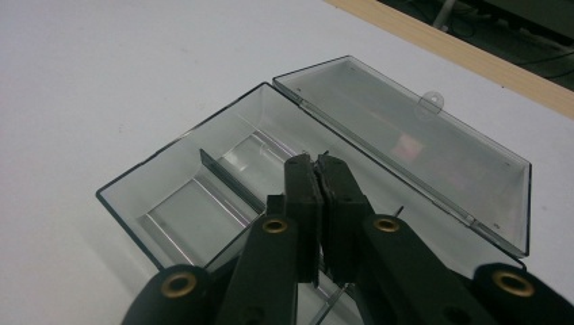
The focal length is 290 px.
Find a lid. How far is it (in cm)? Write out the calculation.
Location: (456, 167)
Opposite edges: (320, 64), (528, 217)
Size in pixels = sqrt((528 - 320)**2 + (217 - 64)**2) = 258 px
Physical size ~ 19.7 cm
Distance from the camera = focal length * physical size / size in pixels = 290 * 19.7 / 258 = 22.1 cm
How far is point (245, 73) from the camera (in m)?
0.278
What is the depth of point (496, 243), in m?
0.159
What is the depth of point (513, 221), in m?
0.202
